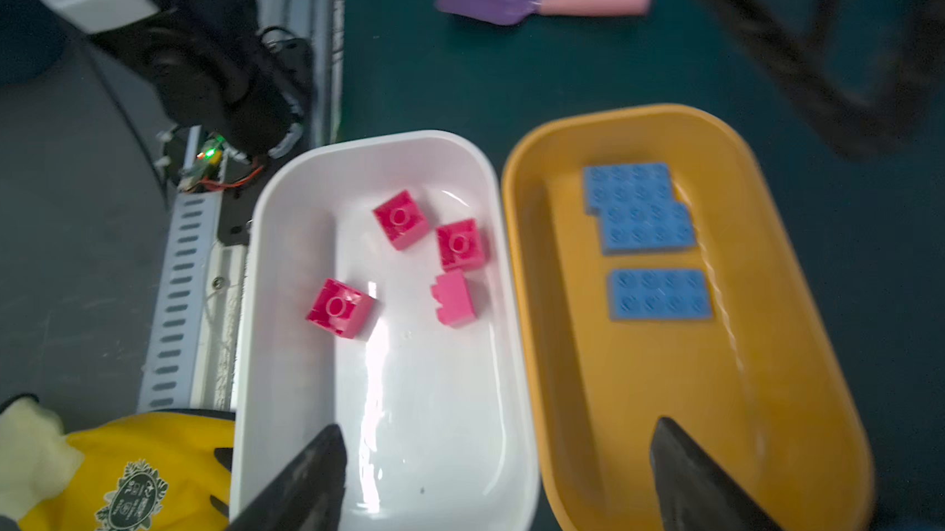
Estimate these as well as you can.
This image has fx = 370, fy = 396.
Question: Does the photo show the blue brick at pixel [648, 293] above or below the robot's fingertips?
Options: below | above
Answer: above

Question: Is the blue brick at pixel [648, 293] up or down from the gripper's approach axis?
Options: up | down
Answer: down

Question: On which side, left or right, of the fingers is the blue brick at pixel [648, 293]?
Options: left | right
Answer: right

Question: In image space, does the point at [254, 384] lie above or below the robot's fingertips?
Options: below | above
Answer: above

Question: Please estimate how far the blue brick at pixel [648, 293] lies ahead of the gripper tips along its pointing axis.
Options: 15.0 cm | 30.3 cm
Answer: 15.0 cm

